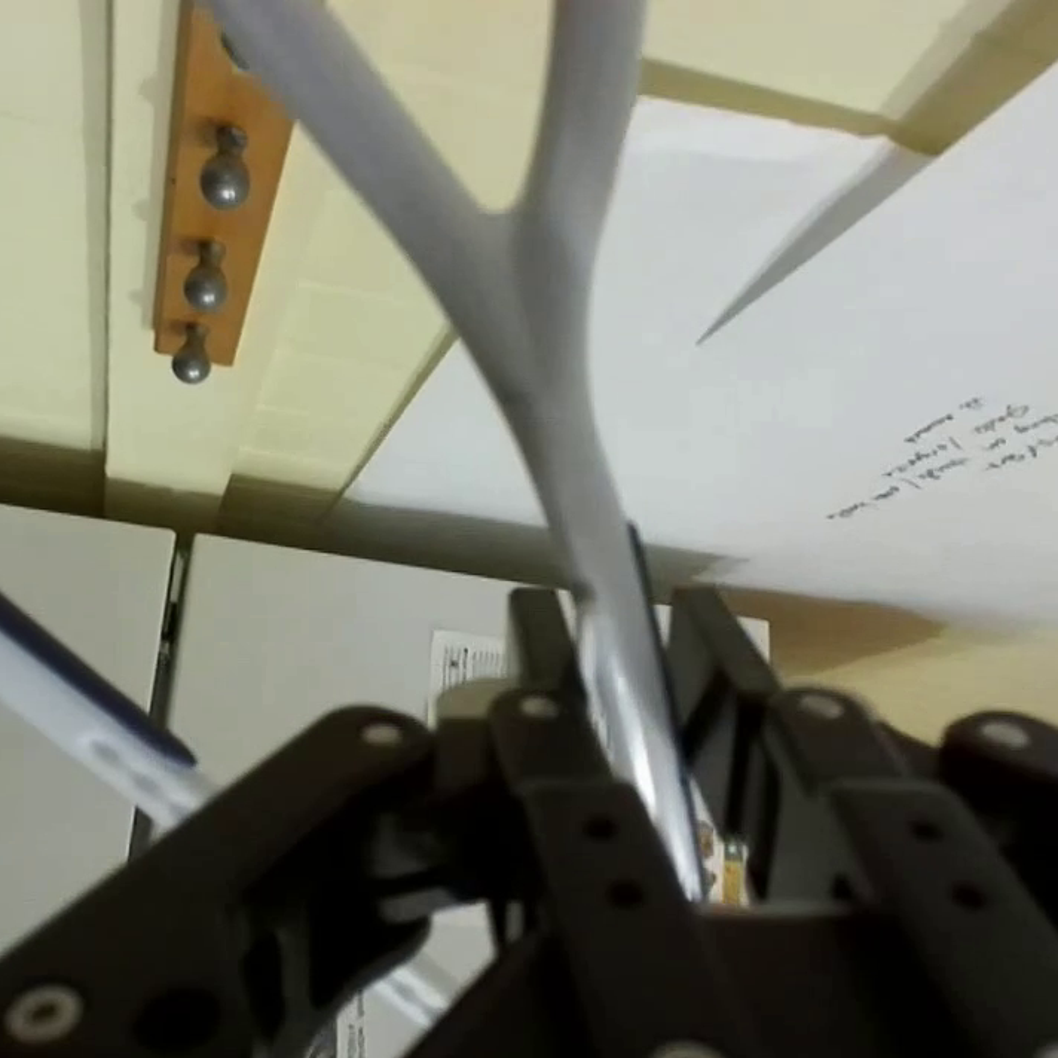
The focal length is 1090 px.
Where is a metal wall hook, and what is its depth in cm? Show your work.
Position in the image: (222, 176)
Edge pixels: (224, 124), (224, 210)
Size in the image = 210 - 124 = 86 px
Physical size: about 3.3 cm
Distance = focal length * physical size / size in the image = 1090 * 3.3 / 86 = 41.8 cm
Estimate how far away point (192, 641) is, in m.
0.782
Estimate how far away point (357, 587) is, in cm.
81.8
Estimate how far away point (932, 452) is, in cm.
69.2
